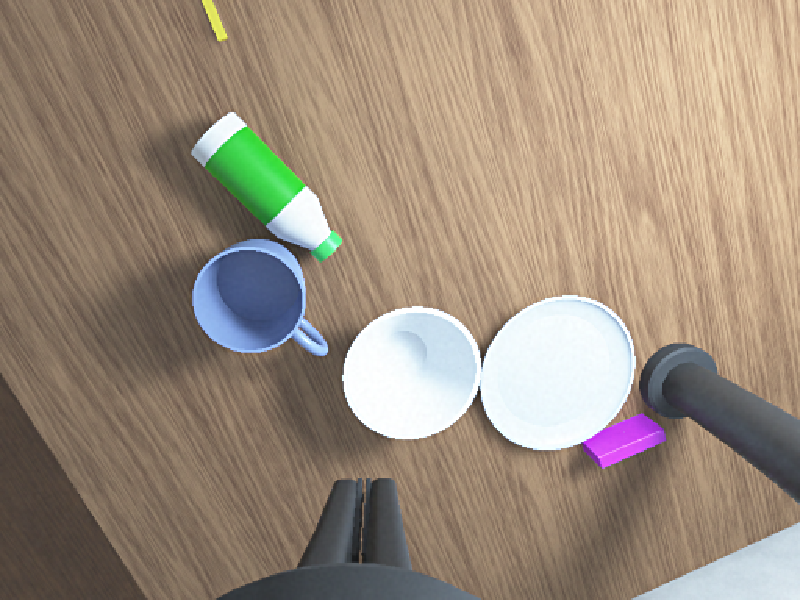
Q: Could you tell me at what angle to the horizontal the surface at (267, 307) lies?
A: About 0 deg.
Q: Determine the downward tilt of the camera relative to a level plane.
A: About 73 deg.
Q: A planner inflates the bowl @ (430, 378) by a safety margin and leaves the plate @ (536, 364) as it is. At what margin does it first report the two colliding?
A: About 4.5cm.
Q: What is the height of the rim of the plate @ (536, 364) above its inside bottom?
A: About 1.2cm.
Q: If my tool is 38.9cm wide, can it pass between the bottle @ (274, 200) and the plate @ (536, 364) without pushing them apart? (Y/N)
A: N.
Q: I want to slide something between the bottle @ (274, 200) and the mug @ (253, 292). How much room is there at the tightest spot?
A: About 0.6cm.
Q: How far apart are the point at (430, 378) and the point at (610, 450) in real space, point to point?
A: About 22.6cm.
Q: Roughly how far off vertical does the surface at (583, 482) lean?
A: About 90 deg.
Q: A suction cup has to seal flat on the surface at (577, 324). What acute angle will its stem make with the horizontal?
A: About 88 deg.
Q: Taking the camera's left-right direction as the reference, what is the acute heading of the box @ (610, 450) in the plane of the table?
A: About 20 deg.
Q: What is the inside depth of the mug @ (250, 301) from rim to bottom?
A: About 7.9cm.
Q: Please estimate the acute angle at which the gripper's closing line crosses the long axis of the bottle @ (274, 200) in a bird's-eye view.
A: About 48 deg.
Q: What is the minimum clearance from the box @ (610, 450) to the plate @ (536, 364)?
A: About 0.6cm.
